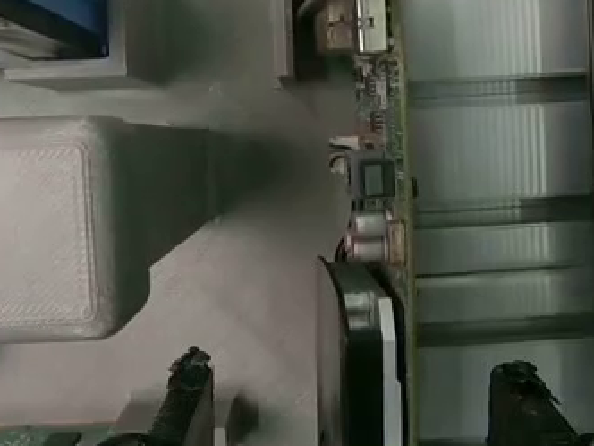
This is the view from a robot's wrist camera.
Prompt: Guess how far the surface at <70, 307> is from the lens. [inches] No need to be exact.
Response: 4 inches

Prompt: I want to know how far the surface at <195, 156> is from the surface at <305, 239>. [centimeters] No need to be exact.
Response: 5 centimeters

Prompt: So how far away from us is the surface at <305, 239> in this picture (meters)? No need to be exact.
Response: 0.23 meters

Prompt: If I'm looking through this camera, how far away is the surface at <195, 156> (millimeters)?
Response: 201 millimeters

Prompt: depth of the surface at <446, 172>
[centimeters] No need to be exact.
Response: 23 centimeters

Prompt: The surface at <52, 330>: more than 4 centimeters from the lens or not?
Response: yes

